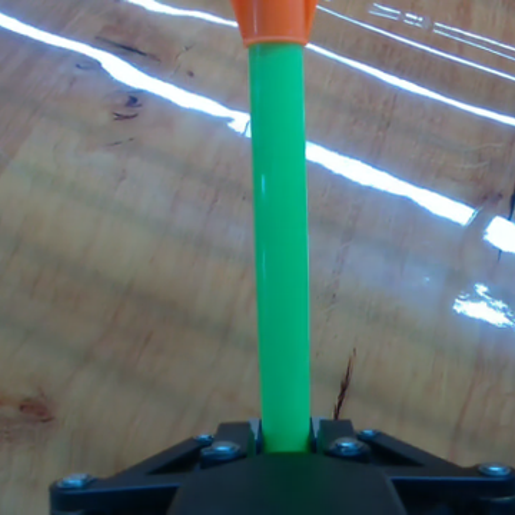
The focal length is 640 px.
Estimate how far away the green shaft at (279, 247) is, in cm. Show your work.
Actual span ≈ 1.1 cm
Edge pixels: (255, 248), (307, 246)
Span in pixels = √((307 - 255)² + (248 - 246)²) = 52 px
Distance from the camera = focal length · actual span / span in pixels = 640 · 1.1 / 52 = 13.5 cm
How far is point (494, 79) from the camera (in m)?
0.409
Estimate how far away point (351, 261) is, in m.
0.353
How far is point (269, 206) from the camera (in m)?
0.140
